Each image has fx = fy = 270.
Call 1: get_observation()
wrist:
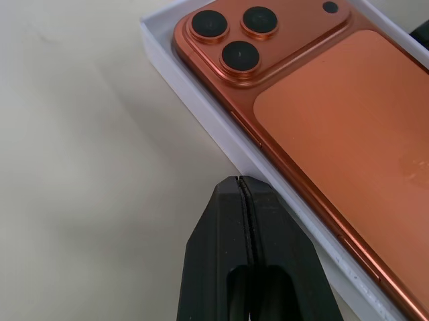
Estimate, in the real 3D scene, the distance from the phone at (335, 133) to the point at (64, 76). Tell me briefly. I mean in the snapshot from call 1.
About 11.0 centimetres apart.
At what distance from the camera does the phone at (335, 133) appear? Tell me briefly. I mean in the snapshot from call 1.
Somewhere near 8.8 centimetres.
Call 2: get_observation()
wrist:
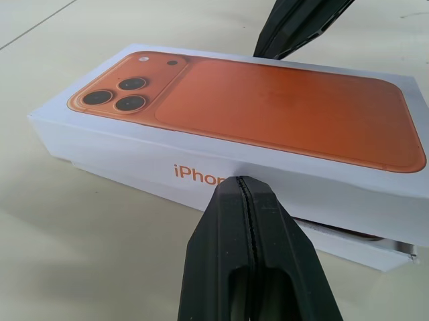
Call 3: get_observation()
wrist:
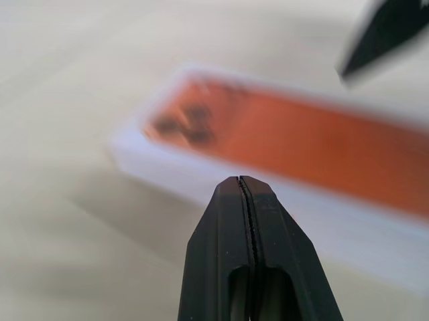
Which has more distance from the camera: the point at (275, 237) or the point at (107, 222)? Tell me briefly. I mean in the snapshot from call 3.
The point at (107, 222) is the farther one.
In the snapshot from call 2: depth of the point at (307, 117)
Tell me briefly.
Its depth is about 11.2 centimetres.
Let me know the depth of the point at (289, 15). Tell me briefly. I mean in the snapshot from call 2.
14.1 centimetres.
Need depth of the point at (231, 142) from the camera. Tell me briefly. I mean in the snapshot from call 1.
Approximately 9.4 centimetres.
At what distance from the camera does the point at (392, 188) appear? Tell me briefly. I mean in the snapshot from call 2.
Roughly 8.6 centimetres.
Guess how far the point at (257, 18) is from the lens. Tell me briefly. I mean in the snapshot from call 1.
About 9.9 centimetres.
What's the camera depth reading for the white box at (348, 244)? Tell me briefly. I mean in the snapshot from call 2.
I'd say 10.8 centimetres.
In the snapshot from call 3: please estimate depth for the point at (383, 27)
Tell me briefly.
Looks like 13.8 centimetres.
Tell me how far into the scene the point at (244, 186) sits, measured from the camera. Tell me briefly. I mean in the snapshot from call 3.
Around 8.4 centimetres.
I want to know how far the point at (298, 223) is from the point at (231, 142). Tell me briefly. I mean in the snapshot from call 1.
Roughly 3.5 centimetres in a straight line.
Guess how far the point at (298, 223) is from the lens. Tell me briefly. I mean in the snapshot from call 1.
About 8.4 centimetres from the camera.
